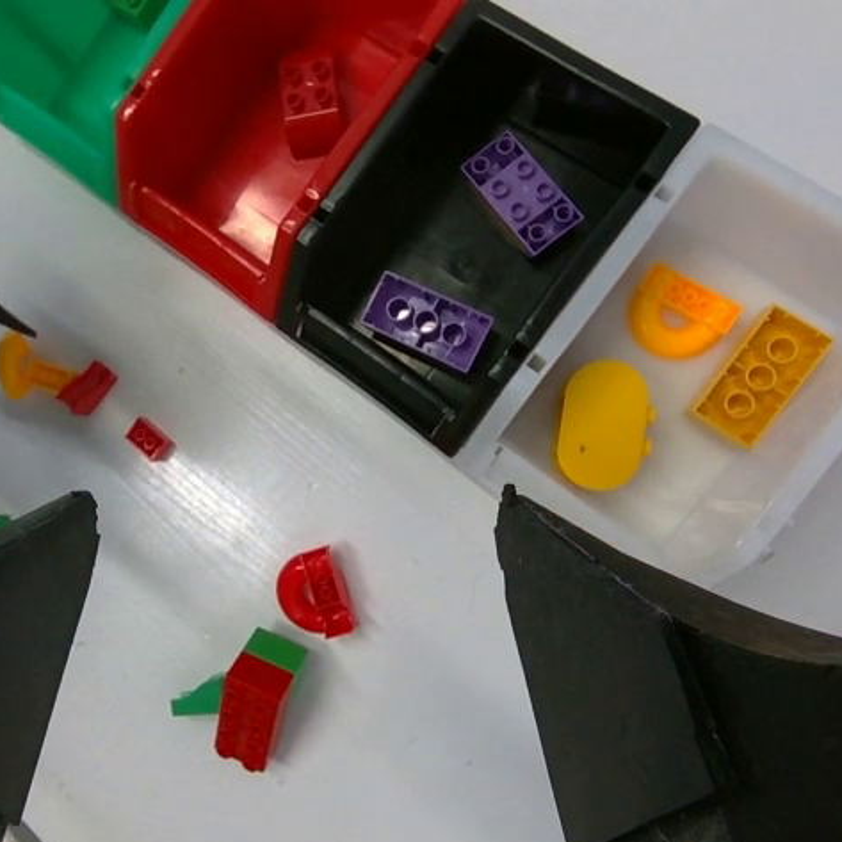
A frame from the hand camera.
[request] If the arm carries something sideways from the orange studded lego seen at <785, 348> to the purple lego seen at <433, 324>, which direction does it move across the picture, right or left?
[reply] left
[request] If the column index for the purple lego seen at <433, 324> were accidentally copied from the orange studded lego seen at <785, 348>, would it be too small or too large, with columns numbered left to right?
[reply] too large
